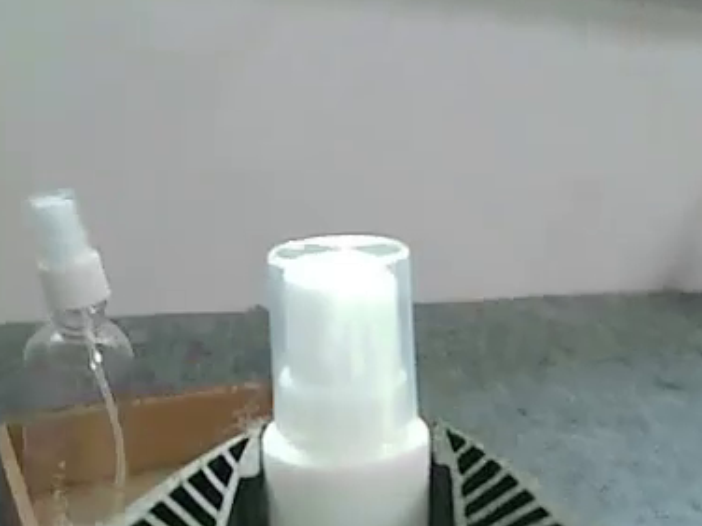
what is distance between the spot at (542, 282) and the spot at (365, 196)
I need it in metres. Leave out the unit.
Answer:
0.181
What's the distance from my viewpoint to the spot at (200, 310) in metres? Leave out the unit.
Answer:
0.561
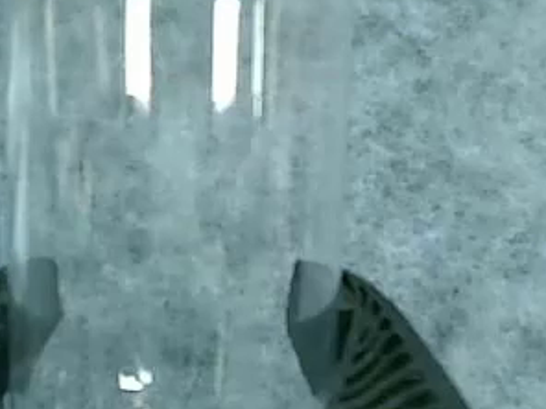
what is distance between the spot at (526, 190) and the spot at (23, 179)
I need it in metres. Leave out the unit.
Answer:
0.088
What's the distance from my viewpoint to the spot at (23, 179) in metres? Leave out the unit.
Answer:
0.134
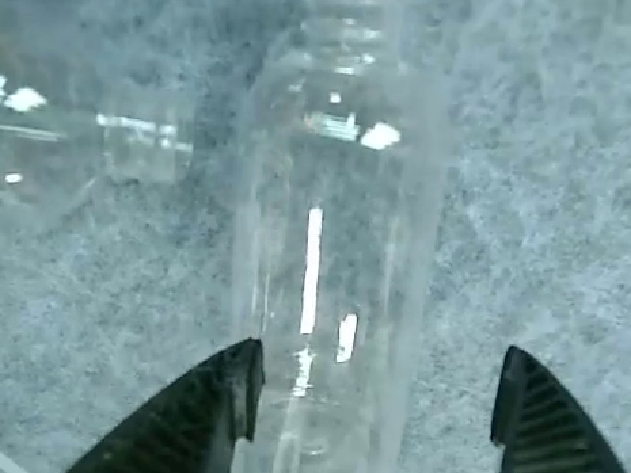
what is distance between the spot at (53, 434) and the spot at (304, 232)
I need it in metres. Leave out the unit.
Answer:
0.095
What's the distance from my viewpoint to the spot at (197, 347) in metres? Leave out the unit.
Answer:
0.161
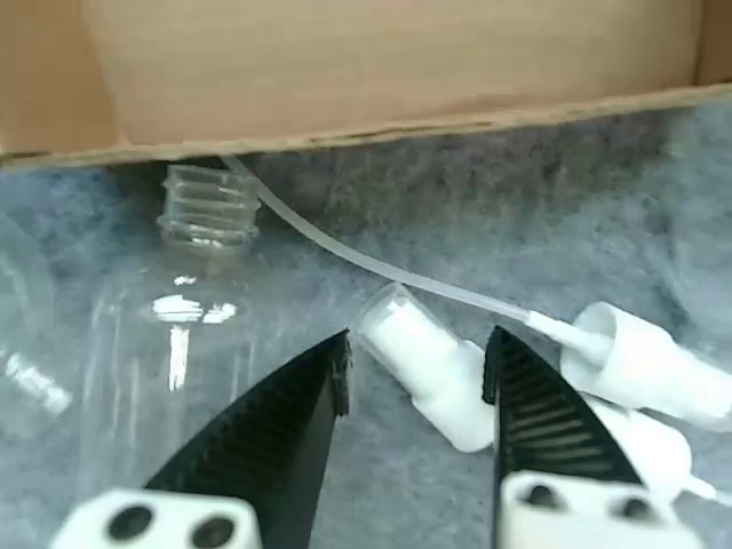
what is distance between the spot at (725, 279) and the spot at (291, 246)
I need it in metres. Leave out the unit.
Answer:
0.116
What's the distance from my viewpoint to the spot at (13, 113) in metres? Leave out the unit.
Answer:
0.080
